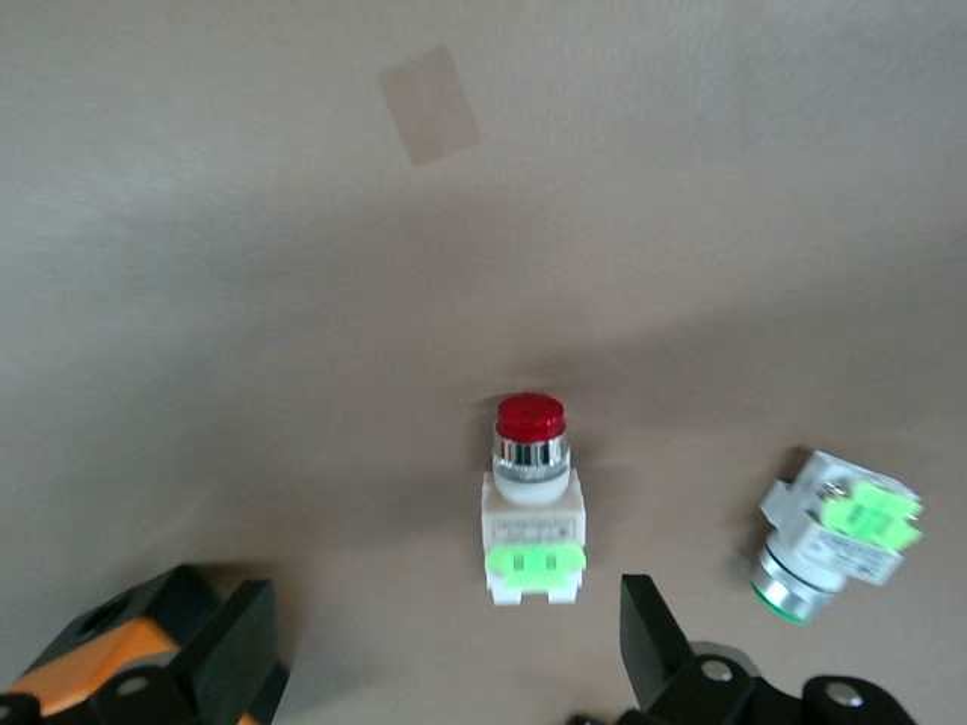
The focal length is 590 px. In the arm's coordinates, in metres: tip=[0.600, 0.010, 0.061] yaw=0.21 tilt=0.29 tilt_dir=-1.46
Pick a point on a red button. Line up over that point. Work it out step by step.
Red button: at (531, 499)
Going straight down, the gripper lands at: (466, 461)
Offset right in the image: about 0.024 m
Offset up in the image: about 0.000 m
Image right, in the arm's axes = (cos(yaw), sin(yaw)) = (cos(0.21), sin(0.21)) = (0.978, 0.208)
Image up, in the arm's axes = (-sin(yaw), cos(yaw)) = (-0.208, 0.978)
Move = offset right * image right + offset up * image up = 0.024 * (0.978, 0.208) + 0.000 * (-0.208, 0.978) = (0.023, 0.005) m
New position = tip + move = (0.600, 0.010) + (0.023, 0.005) = (0.623, 0.015) m
Distance to move = sqrt(0.023^2 + 0.005^2) = 0.024 m
Lined up before moving (within 0.02 m)? 0.024 >= 0.02, so no
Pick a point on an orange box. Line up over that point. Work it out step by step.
Orange box: at (85, 674)
Going straight down, the gripper lands at: (466, 461)
Offset right in the image: about -0.132 m
Offset up in the image: about -0.052 m
Image right, in the arm's axes = (cos(yaw), sin(yaw)) = (cos(0.21), sin(0.21)) = (0.978, 0.208)
Image up, in the arm's axes = (-sin(yaw), cos(yaw)) = (-0.208, 0.978)
Move = offset right * image right + offset up * image up = -0.132 * (0.978, 0.208) + (-0.052) * (-0.208, 0.978) = (-0.118, -0.078) m
New position = tip + move = (0.600, 0.010) + (-0.118, -0.078) = (0.482, -0.068) m
Distance to move = sqrt((-0.118)^2 + (-0.078)^2) = 0.141 m
Lined up before moving (within 0.02 m)? 0.141 >= 0.02, so no
